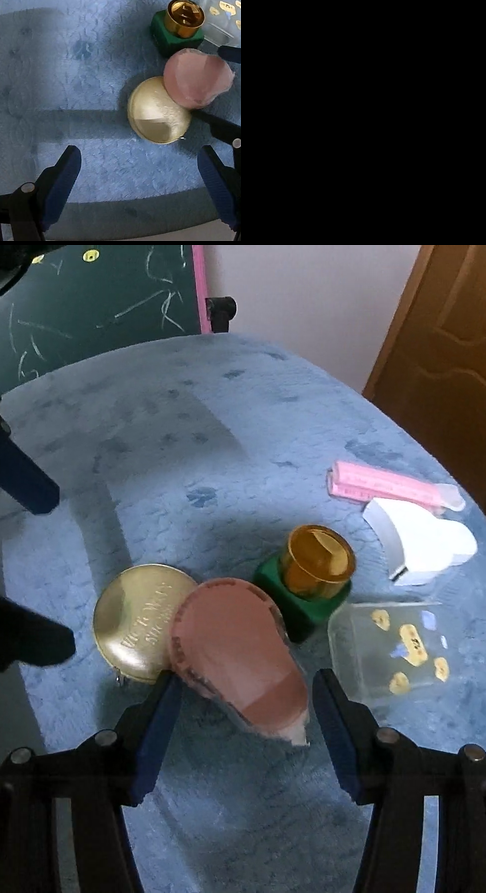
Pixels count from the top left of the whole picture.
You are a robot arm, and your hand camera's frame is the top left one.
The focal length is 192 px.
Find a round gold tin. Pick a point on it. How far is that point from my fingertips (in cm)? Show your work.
Where the fingertips would meet: pixel (137, 148), depth ≈ 13.1 cm
Round gold tin: pixel (157, 117), depth ≈ 14.1 cm
Ahead = object depth - fingertip depth = 14.1 - 13.1 = 1.0 cm
Right of the fingertips ≈ 1.5 cm
Down from the fingertips ≈ -2.1 cm
Distance = √(ahead² + right² + down²) = √(1.0² + 1.5² + (-2.1)²) = 2.8 cm
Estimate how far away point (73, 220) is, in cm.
13.3
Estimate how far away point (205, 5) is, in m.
0.15
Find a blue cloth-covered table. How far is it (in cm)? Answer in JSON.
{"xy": [12, 46], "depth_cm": 14.1}
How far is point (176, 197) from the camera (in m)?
0.15
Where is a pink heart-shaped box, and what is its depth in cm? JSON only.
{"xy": [196, 82], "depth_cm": 13.5}
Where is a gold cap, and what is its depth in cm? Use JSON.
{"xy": [180, 24], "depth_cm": 12.6}
